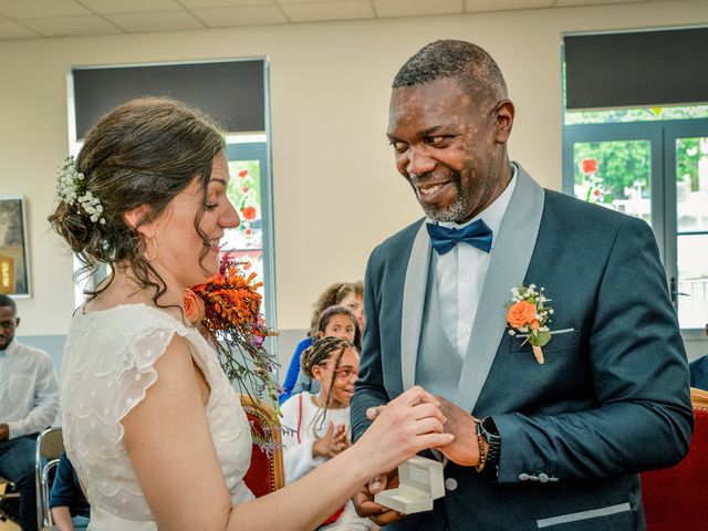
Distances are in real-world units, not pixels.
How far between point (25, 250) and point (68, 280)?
1.72 feet

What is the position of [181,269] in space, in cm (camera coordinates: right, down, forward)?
(-38, 1, 159)

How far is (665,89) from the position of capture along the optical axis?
6645 mm

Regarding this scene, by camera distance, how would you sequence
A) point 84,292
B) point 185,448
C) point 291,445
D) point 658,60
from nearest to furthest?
point 185,448
point 84,292
point 291,445
point 658,60

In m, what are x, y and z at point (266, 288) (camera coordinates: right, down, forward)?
(-0.87, 0.22, 7.17)

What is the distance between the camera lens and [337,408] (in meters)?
3.37

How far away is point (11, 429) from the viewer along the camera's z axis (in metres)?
4.94

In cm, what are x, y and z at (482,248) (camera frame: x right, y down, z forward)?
(31, -4, 171)

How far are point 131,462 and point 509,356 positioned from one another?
0.80 m

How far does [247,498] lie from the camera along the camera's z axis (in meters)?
1.69

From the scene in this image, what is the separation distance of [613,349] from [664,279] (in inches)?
7.9

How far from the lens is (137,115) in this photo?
1.54m

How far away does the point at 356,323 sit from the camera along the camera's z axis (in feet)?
14.7

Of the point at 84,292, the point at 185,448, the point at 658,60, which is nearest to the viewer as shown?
the point at 185,448

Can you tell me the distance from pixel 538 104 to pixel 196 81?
331 centimetres

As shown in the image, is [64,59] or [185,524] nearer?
[185,524]

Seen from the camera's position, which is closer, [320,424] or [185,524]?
[185,524]

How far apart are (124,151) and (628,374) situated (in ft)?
3.69

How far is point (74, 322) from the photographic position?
1600 mm

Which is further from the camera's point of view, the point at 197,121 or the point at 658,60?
the point at 658,60

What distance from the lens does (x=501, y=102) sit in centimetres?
169

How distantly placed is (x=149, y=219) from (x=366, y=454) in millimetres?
664

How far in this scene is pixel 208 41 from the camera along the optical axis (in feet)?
23.2
